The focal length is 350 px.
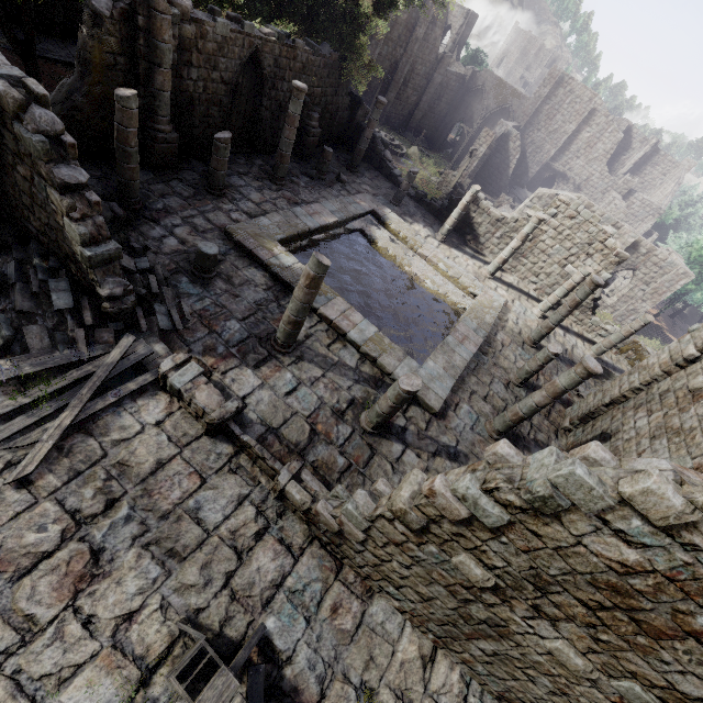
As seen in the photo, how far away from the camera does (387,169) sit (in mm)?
22719

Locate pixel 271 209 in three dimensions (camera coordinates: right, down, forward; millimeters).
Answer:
(-3331, -5950, 14703)

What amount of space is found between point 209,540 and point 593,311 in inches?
902

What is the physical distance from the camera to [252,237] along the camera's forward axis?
41.3 feet

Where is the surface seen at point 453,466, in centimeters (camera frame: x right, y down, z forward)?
(300, 339, 1039)

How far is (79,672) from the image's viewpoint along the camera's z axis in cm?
509

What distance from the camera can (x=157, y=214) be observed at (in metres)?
11.7

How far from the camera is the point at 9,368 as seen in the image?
6.91 metres

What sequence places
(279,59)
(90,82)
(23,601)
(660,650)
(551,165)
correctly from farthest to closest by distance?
(551,165)
(279,59)
(90,82)
(23,601)
(660,650)

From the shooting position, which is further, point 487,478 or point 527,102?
point 527,102

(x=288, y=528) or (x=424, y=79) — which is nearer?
(x=288, y=528)

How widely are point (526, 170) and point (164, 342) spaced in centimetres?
5043

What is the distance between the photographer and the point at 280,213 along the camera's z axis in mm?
14156

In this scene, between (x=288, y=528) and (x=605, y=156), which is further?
(x=605, y=156)

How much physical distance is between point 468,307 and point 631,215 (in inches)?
1564

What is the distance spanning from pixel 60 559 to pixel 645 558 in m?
8.16

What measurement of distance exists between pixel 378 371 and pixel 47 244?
9.09 meters

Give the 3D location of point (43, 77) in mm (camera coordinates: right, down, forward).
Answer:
(-14189, -12621, 16188)

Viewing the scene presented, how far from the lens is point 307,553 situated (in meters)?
7.33

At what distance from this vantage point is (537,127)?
42.5 meters

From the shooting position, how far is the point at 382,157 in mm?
22531

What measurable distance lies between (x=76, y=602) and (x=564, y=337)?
2164 cm

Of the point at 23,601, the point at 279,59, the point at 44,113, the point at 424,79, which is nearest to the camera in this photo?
the point at 23,601
